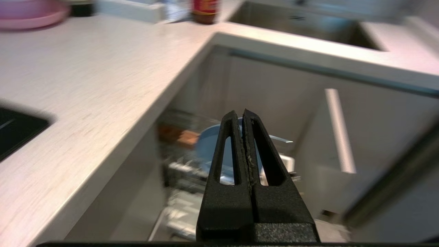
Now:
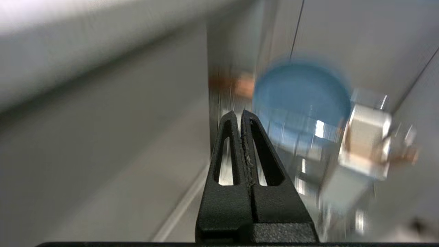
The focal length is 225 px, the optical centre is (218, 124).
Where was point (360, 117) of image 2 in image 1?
hidden
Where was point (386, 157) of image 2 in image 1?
hidden
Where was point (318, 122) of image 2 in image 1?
hidden
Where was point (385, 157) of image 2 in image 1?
hidden
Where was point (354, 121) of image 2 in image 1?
hidden
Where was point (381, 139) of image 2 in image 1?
hidden
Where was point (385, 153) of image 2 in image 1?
hidden
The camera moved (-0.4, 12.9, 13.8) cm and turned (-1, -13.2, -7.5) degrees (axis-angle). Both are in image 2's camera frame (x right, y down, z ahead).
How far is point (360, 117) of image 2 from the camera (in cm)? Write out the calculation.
Same point in image 1: hidden, so can't triangulate
Depth ≈ 44.1 cm
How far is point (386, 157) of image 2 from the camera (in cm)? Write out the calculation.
Same point in image 1: hidden, so can't triangulate
Depth ≈ 38.3 cm
